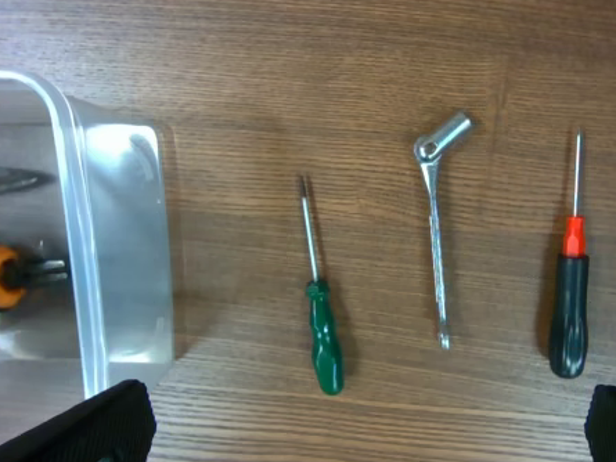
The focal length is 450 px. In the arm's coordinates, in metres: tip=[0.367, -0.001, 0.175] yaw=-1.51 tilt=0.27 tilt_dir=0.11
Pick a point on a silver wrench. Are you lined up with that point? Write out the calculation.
Silver wrench: at (432, 144)
Going straight down, the gripper lands at: (376, 248)
Error right in the picture ≈ 0.032 m
Error up in the picture ≈ 0.062 m
Picture right, in the arm's axes = (cos(yaw), sin(yaw)) = (cos(-1.51), sin(-1.51)) = (0.061, -0.998)
Picture up, in the arm's axes = (-sin(yaw), cos(yaw)) = (0.998, 0.061)
Move = error right · picture right + error up · picture up = 0.032 · (0.061, -0.998) + 0.062 · (0.998, 0.061) = (0.064, -0.028) m
New position = tip + move = (0.367, -0.001) + (0.064, -0.028) = (0.431, -0.029) m
Length of the move = √(0.064² + (-0.028)²) = 0.070 m
Lined up (within 0.02 m)? 0.070 ≥ 0.02, so no
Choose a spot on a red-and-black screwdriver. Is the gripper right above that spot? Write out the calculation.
Red-and-black screwdriver: at (566, 347)
Going straight down, the gripper lands at: (376, 248)
Error right in the picture ≈ 0.114 m
Error up in the picture ≈ -0.057 m
Picture right, in the arm's axes = (cos(yaw), sin(yaw)) = (cos(-1.51), sin(-1.51)) = (0.061, -0.998)
Picture up, in the arm's axes = (-sin(yaw), cos(yaw)) = (0.998, 0.061)
Move = error right · picture right + error up · picture up = 0.114 · (0.061, -0.998) + (-0.057) · (0.998, 0.061) = (-0.050, -0.117) m
New position = tip + move = (0.367, -0.001) + (-0.050, -0.117) = (0.317, -0.118) m
Length of the move = √((-0.050)² + (-0.117)²) = 0.127 m
Lined up (within 0.02 m)? 0.127 ≥ 0.02, so no
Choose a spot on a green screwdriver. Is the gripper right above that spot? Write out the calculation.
Green screwdriver: at (327, 350)
Going straight down, the gripper lands at: (376, 248)
Error right in the picture ≈ -0.030 m
Error up in the picture ≈ -0.062 m
Picture right, in the arm's axes = (cos(yaw), sin(yaw)) = (cos(-1.51), sin(-1.51)) = (0.061, -0.998)
Picture up, in the arm's axes = (-sin(yaw), cos(yaw)) = (0.998, 0.061)
Move = error right · picture right + error up · picture up = -0.030 · (0.061, -0.998) + (-0.062) · (0.998, 0.061) = (-0.064, 0.026) m
New position = tip + move = (0.367, -0.001) + (-0.064, 0.026) = (0.303, 0.025) m
Length of the move = √((-0.064)² + 0.026²) = 0.069 m
Lined up (within 0.02 m)? 0.069 ≥ 0.02, so no
